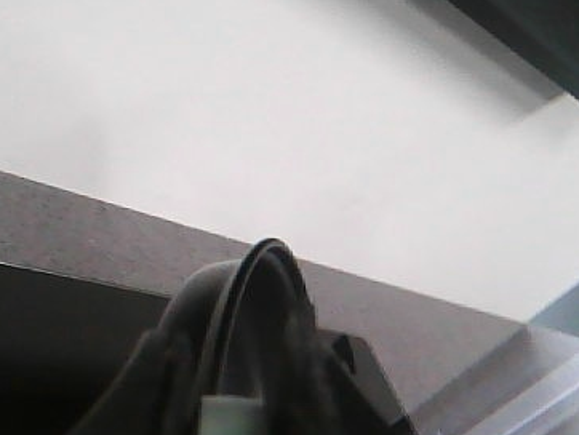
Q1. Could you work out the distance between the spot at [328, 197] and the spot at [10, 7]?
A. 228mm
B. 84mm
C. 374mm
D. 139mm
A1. C

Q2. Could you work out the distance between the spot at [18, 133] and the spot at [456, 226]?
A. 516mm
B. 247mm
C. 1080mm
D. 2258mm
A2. A

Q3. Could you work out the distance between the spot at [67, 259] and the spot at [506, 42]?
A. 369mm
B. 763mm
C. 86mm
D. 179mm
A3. A

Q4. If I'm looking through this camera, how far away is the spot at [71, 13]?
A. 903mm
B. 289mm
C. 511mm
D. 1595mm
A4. C

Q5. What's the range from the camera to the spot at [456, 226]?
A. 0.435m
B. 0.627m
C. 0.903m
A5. C

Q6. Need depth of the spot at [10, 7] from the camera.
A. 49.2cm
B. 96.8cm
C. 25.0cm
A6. A

